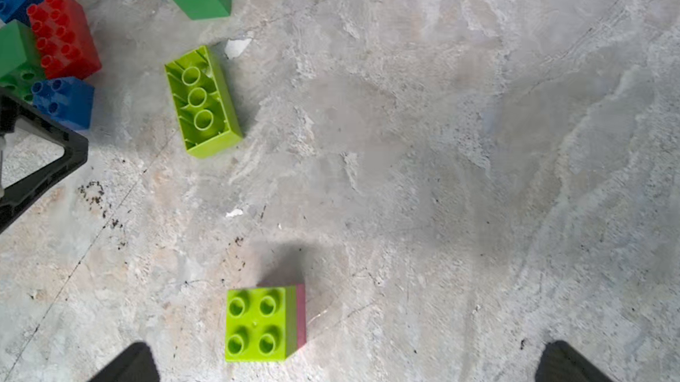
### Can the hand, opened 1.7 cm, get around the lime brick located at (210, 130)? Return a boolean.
false

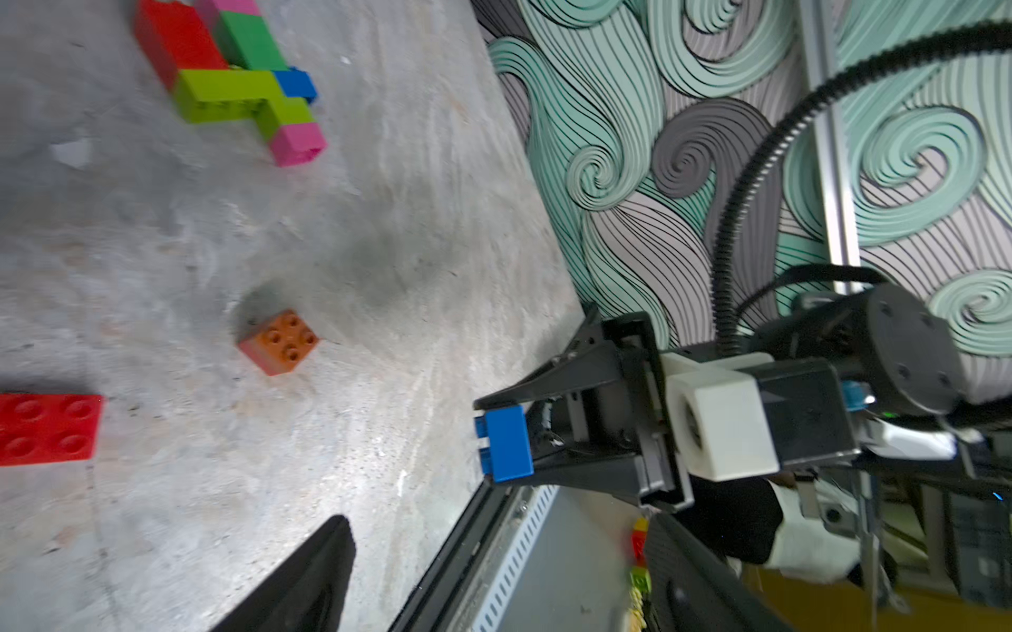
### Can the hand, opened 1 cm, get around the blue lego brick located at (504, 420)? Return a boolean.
false

